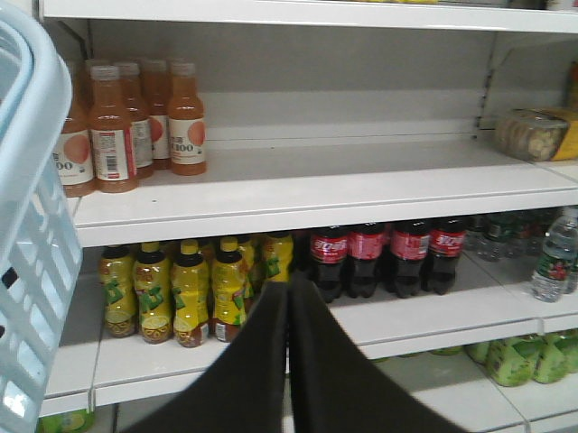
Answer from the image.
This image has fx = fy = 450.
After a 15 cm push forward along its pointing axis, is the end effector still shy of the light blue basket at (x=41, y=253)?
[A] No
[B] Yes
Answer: [A]
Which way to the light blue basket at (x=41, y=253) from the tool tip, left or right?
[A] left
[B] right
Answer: [A]
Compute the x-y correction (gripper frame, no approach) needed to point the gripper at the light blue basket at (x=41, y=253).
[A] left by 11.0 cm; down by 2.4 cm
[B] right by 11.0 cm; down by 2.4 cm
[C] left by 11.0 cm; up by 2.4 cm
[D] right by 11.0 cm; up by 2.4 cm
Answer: [A]
